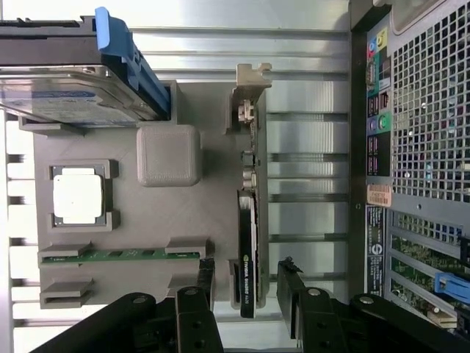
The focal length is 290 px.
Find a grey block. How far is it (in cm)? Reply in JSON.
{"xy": [169, 147], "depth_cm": 13.3}
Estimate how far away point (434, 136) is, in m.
0.184
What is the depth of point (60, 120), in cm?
23.0
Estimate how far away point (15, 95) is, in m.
0.155
